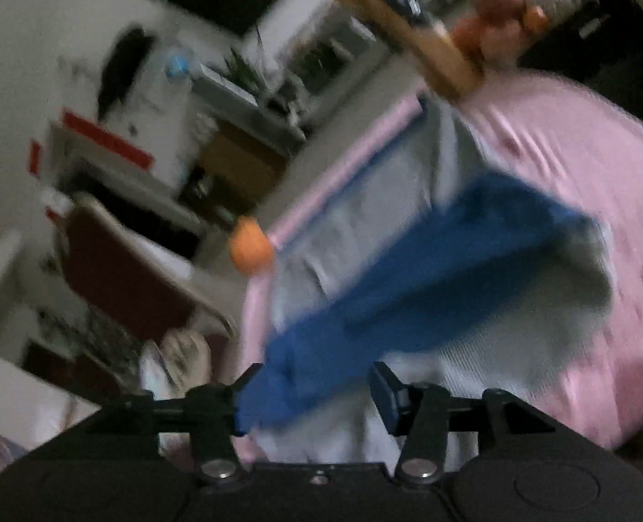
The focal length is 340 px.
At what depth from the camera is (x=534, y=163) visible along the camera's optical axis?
29.3 centimetres

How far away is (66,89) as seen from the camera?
2.088 metres

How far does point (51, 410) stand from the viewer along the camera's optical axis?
2.597 metres

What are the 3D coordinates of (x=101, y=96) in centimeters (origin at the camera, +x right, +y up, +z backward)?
(-170.0, 132.9, -203.0)

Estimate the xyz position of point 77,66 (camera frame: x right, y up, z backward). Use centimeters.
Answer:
(-203.0, 169.9, -195.9)

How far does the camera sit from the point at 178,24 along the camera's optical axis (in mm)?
1883

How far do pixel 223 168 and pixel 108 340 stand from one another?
12.915 ft

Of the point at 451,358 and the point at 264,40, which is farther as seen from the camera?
the point at 264,40

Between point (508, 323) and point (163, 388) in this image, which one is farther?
point (163, 388)

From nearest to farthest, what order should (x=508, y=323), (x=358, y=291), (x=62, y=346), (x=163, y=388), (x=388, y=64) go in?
(x=508, y=323) → (x=358, y=291) → (x=163, y=388) → (x=388, y=64) → (x=62, y=346)

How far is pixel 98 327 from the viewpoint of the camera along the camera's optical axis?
14.496 ft

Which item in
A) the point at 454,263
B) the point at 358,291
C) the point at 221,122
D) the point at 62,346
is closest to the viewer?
the point at 454,263

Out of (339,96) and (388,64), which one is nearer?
(388,64)

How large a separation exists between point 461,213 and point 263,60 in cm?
235.1

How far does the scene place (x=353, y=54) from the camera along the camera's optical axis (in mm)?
1929

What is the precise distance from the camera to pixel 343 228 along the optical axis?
53.3 cm

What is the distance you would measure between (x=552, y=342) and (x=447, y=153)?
27.9 centimetres

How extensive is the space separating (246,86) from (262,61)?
215 mm

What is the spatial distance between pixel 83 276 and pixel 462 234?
35.82 inches

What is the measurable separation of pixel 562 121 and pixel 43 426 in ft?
14.269

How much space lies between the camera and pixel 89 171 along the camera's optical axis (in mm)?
3183

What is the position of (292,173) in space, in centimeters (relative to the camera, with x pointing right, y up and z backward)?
(-20.6, 62.2, -236.8)

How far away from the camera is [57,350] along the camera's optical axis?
4.419 m
